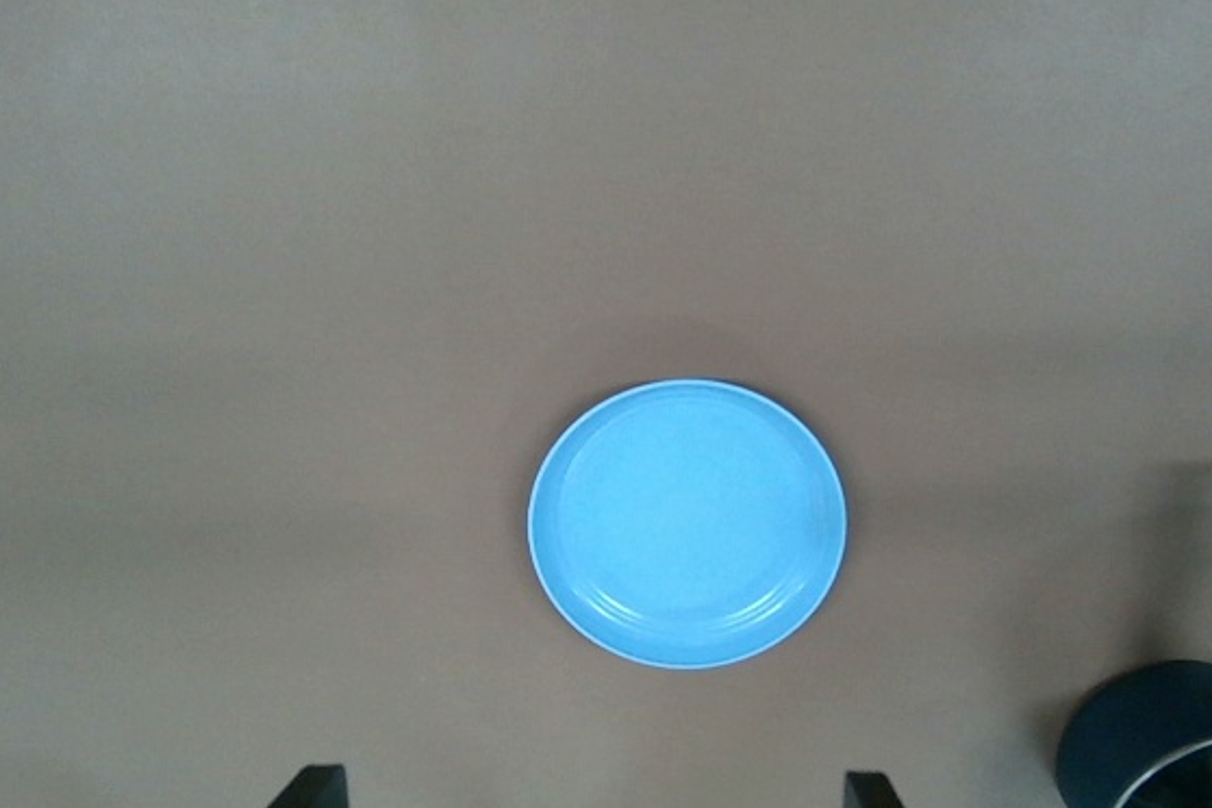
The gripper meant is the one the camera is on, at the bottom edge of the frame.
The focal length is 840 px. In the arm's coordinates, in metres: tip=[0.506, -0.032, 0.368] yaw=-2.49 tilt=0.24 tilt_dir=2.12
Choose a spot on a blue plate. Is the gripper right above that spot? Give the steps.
Blue plate: pixel (685, 509)
Where the gripper would land: (649, 374)
Error right in the picture ≈ 0.022 m
Error up in the picture ≈ -0.086 m
Picture right, in the arm's axes = (cos(yaw), sin(yaw)) = (cos(-2.49), sin(-2.49)) = (-0.795, -0.606)
Picture up, in the arm's axes = (-sin(yaw), cos(yaw)) = (0.606, -0.795)
Move = error right * picture right + error up * picture up = 0.022 * (-0.795, -0.606) + (-0.086) * (0.606, -0.795) = (-0.070, 0.055) m
Goal = tip + move = (0.506, -0.032) + (-0.070, 0.055) = (0.436, 0.023) m
Length of the move = sqrt((-0.070)^2 + 0.055^2) = 0.089 m
Lined up (within 0.02 m)? 0.089 >= 0.02, so no
